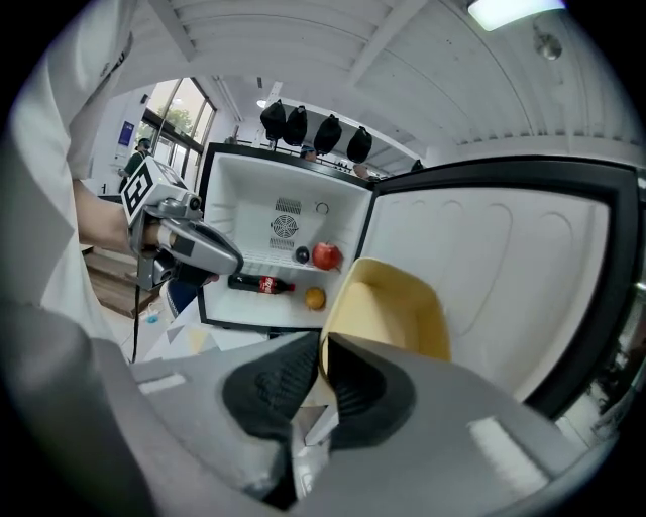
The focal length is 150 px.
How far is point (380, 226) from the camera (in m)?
0.296
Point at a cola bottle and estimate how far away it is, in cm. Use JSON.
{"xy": [245, 283], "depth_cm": 51.5}
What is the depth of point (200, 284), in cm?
16.8
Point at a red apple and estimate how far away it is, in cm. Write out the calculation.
Position in the image: (326, 255)
Edges: (313, 252), (340, 261)
Apparent span = √((340 - 313)² + (261 - 252)²) = 28 px
Actual span ≈ 7.9 cm
Distance from the camera = focal length · actual span / apparent span = 150 · 7.9 / 28 = 42.3 cm
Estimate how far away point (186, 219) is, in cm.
15.7
